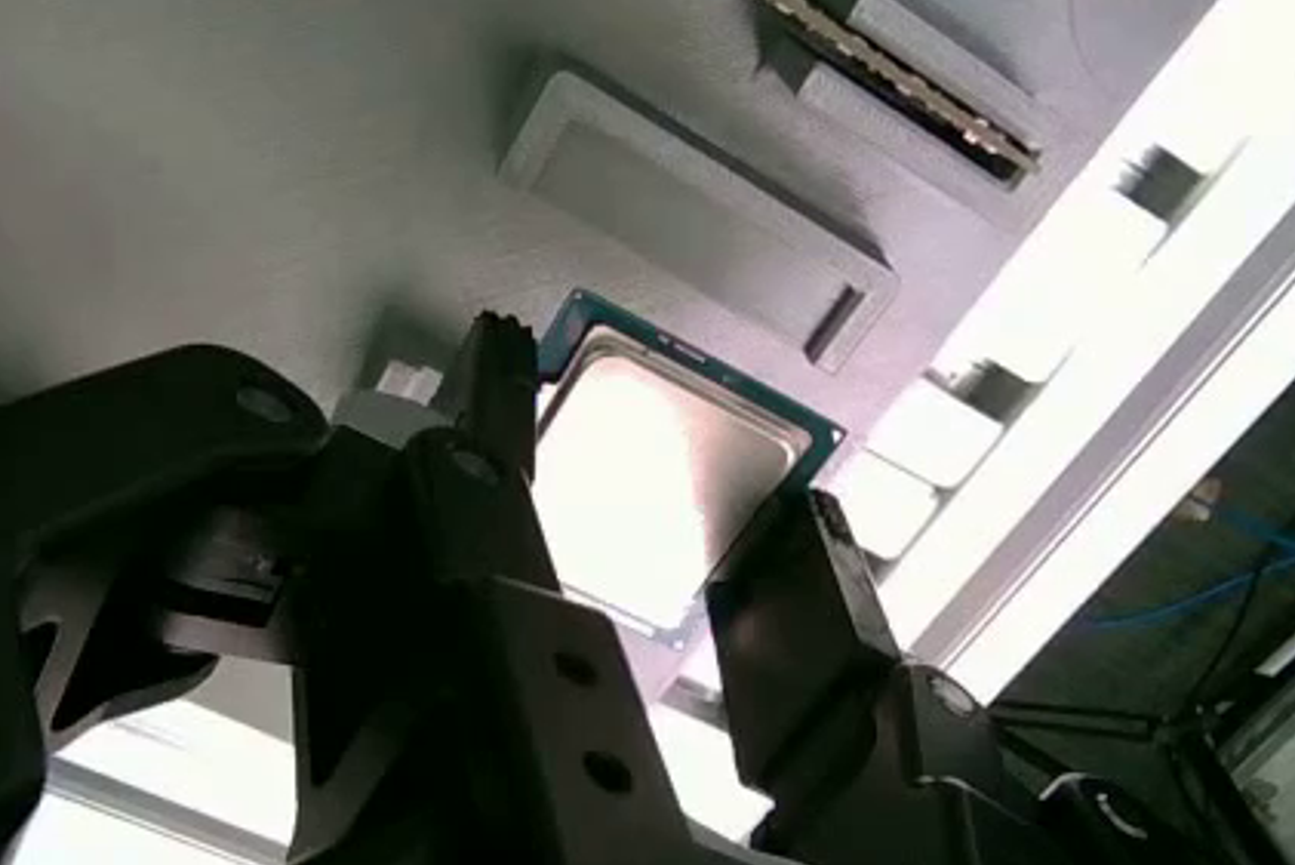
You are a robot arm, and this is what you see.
**Can the hand, opened 3 centimetres, get around the grey fixture block near (x=607, y=161)? Write 1 for yes and 0 for no.**
1

**Looking at this photo, what's the depth of the grey fixture block near (x=607, y=161), in centimeters?**
16.5 centimetres

**Check the length of the grey fixture block near (x=607, y=161). Measure in centimeters.**
5.8 centimetres

